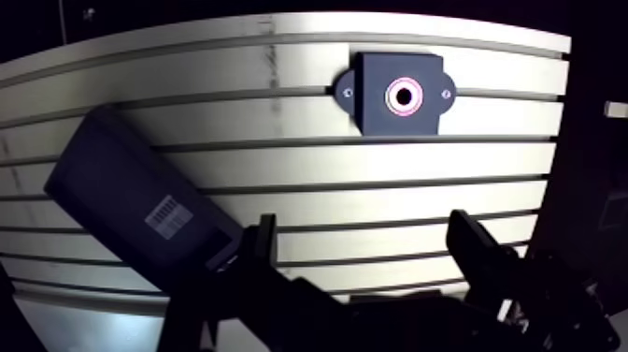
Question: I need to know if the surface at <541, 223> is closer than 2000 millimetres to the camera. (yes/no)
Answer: Yes

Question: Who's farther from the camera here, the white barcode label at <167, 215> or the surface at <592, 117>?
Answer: The surface at <592, 117>

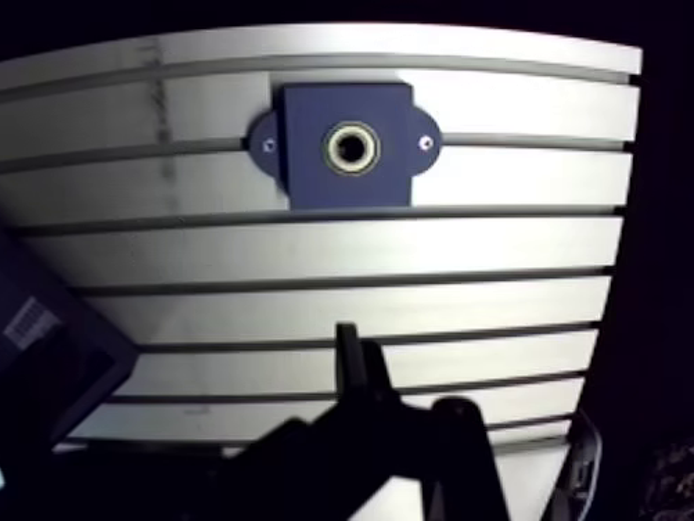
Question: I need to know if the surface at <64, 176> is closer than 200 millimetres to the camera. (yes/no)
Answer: No

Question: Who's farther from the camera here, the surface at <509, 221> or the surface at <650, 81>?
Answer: The surface at <650, 81>

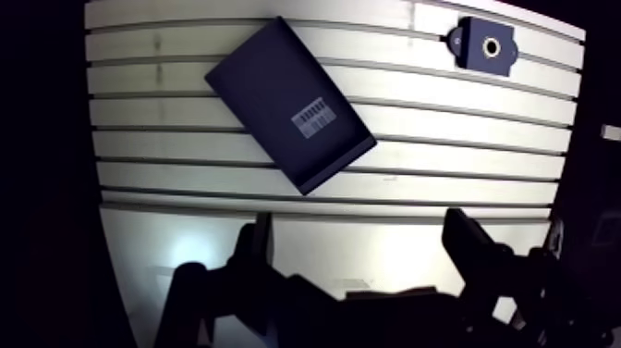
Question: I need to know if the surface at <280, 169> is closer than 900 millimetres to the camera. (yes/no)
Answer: Yes

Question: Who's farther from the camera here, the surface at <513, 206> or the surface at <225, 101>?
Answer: The surface at <513, 206>

